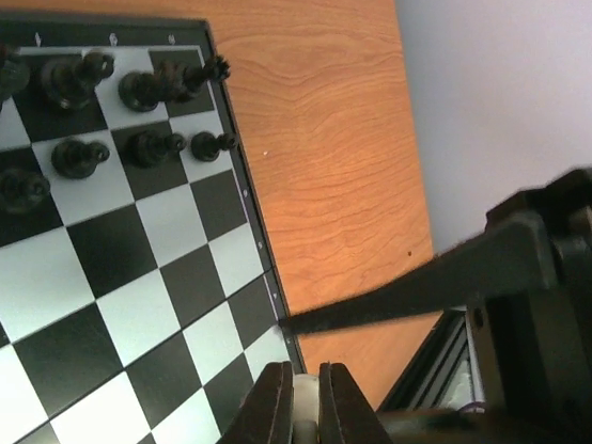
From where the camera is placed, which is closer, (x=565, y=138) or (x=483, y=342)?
(x=483, y=342)

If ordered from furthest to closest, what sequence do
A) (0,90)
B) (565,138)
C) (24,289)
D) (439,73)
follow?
(439,73), (565,138), (24,289), (0,90)

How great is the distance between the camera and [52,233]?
6.15 inches

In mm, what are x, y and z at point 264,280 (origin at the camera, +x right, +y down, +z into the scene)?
(-19, 35, 247)

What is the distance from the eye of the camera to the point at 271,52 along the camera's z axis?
29.1 centimetres

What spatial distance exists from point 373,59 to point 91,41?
302 mm

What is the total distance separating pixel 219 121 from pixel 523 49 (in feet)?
1.34

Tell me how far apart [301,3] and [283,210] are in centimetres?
16.2

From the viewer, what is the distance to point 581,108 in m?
0.46

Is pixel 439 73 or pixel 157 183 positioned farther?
pixel 439 73

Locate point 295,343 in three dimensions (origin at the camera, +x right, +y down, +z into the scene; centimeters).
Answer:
(0.0, 7.8, 26.7)

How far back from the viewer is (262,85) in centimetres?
28.0

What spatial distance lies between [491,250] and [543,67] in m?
0.46

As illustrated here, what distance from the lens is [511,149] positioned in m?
0.51

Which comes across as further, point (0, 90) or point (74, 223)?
point (74, 223)

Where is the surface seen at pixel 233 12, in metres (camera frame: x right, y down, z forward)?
(-0.039, -0.130, 0.263)

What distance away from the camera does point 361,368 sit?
363 millimetres

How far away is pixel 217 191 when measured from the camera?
0.22m

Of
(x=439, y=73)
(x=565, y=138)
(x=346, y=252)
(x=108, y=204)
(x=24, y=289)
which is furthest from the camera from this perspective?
(x=439, y=73)

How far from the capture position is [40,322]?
150 millimetres

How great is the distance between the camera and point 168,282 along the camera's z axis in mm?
194

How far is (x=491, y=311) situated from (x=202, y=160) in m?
0.15

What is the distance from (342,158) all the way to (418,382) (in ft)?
0.90
